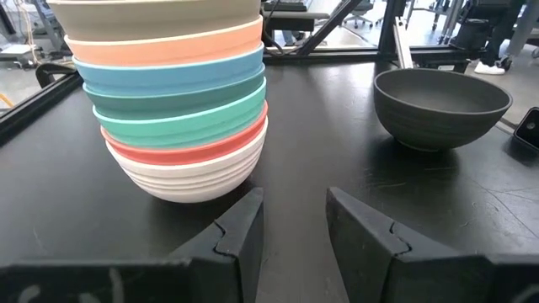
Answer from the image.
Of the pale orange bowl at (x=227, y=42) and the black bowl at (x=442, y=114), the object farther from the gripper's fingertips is the black bowl.
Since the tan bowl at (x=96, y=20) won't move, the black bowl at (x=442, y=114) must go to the left in the image to meet it.
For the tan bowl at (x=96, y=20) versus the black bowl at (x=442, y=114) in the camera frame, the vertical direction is up.
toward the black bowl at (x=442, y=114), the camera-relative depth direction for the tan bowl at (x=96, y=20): farther
